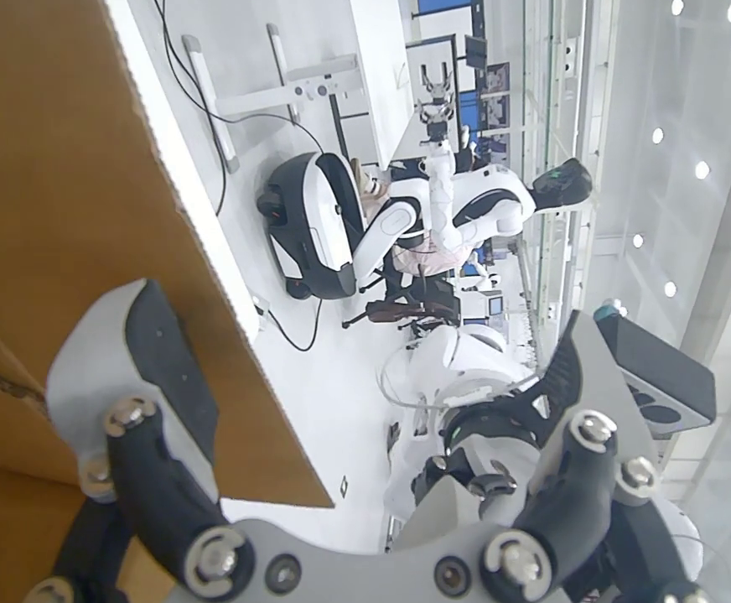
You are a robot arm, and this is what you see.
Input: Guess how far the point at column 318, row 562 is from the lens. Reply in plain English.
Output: About 61 mm from the camera.
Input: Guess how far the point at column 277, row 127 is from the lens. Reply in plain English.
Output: About 2029 mm from the camera.
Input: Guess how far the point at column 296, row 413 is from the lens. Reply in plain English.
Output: About 2225 mm from the camera.
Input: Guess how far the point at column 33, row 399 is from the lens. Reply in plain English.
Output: About 173 mm from the camera.
